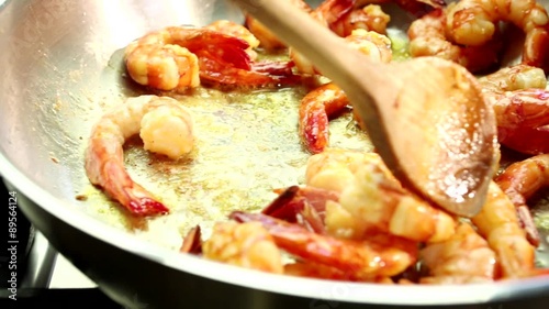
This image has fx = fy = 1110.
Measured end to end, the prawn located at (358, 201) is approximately 2.7 in.
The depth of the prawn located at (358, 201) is 16.7 in.
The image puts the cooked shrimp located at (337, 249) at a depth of 16.3 in.
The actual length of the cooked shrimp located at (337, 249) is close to 2.8 in.
